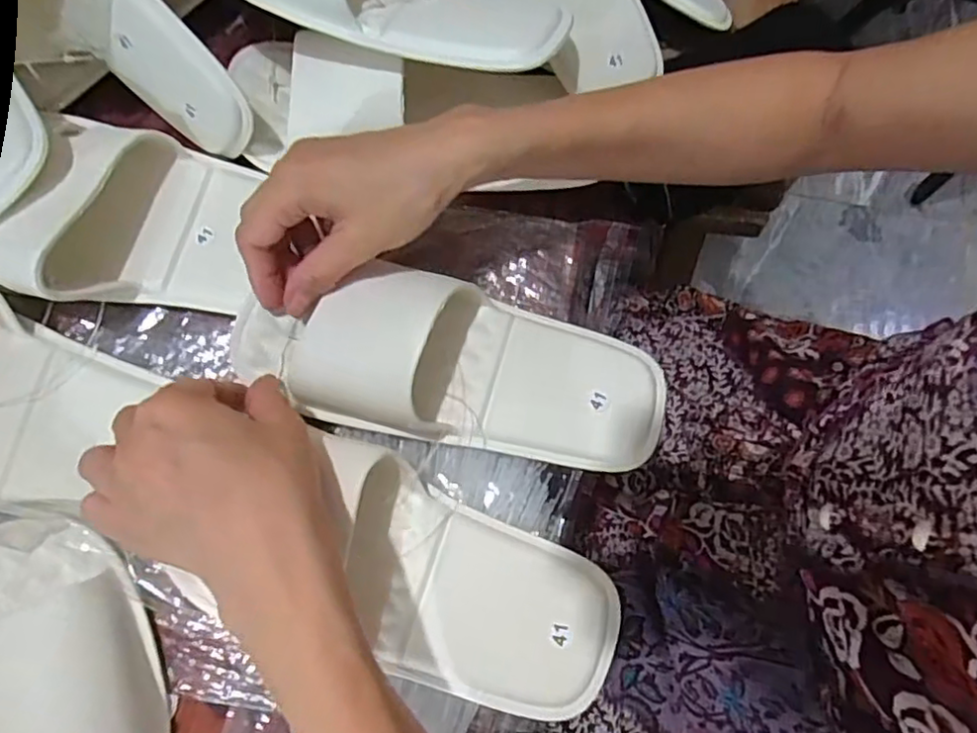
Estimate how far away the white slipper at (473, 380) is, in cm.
33.4
